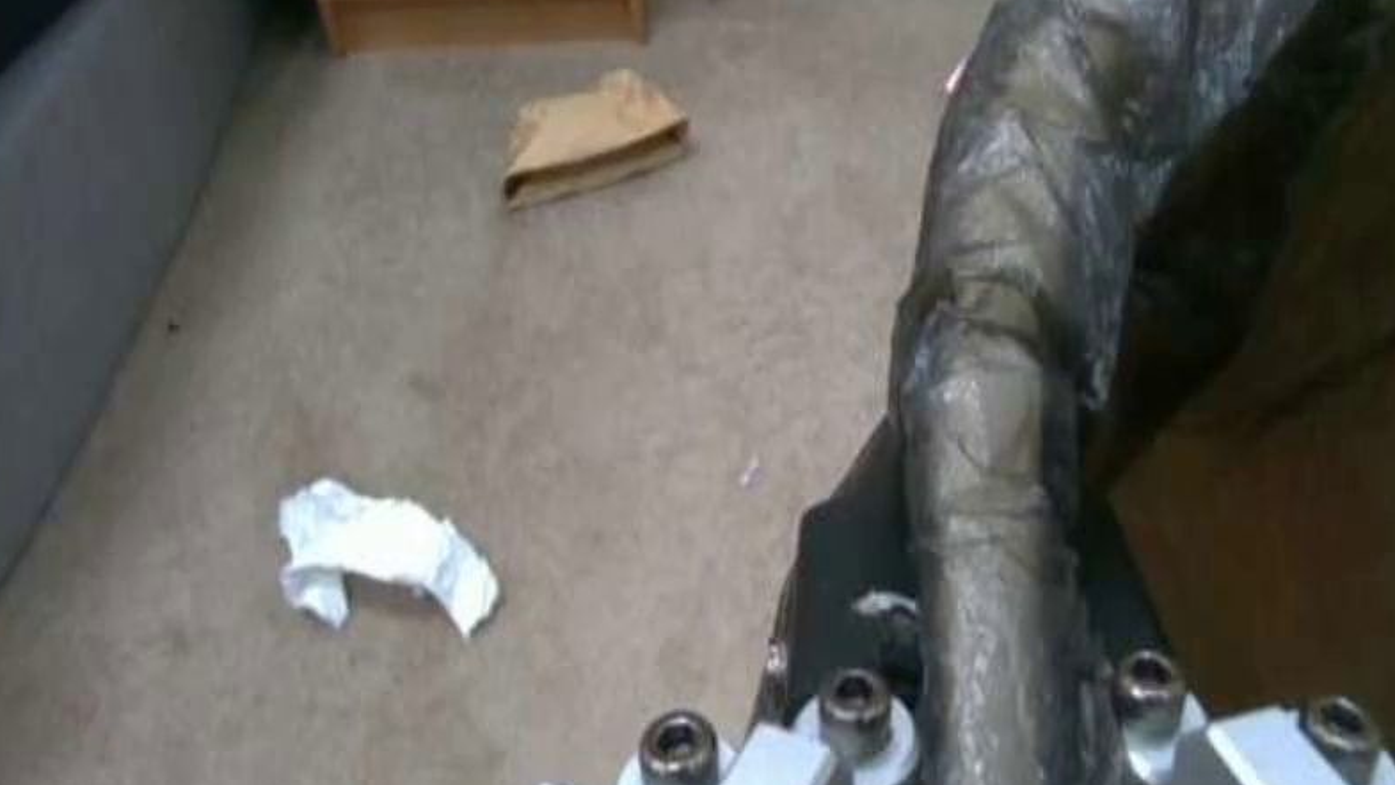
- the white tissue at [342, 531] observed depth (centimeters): 62.4
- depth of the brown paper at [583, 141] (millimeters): 904
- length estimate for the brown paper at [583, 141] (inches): 7.0
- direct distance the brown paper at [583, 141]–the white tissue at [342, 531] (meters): 0.417
